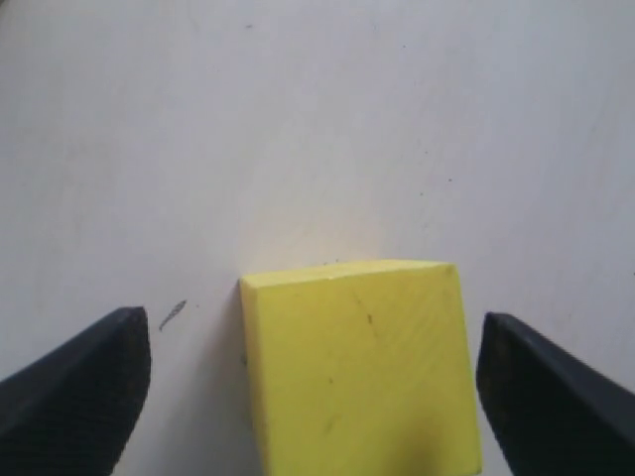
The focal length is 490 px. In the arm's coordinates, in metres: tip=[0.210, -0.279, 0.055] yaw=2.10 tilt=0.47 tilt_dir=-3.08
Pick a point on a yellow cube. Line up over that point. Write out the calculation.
Yellow cube: pixel (357, 368)
Spot straight below the gripper: (314, 338)
Error right in the picture ≈ 0.012 m
Error up in the picture ≈ -0.008 m
Picture right, in the arm's axes = (cos(yaw), sin(yaw)) = (cos(2.10), sin(2.10)) = (-0.505, 0.863)
Picture up, in the arm's axes = (-sin(yaw), cos(yaw)) = (-0.863, -0.505)
Move = error right × picture right + error up × picture up = 0.012 × (-0.505, 0.863) + (-0.008) × (-0.863, -0.505) = (0.001, 0.014) m
Target = tip + move = (0.210, -0.279) + (0.001, 0.014) = (0.211, -0.265) m
Distance to move = √(0.001² + 0.014²) = 0.014 m
Lined up already (within 0.02 m)? 0.014 < 0.02, so yes
